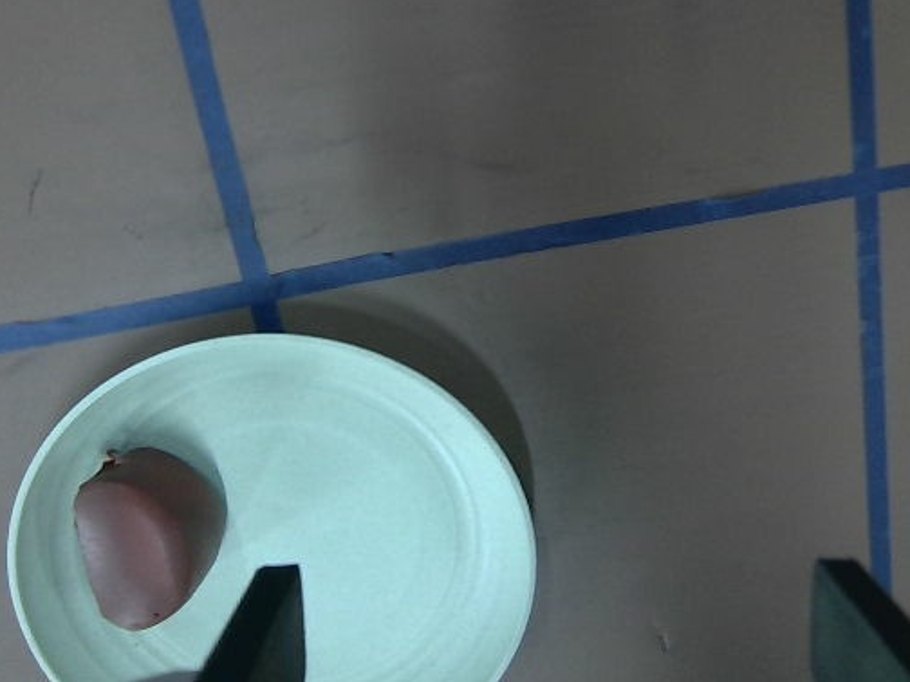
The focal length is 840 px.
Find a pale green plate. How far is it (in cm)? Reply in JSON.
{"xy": [360, 477], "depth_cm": 33.9}
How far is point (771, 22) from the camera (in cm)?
31.2
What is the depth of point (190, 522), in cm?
31.5
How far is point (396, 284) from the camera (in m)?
0.325
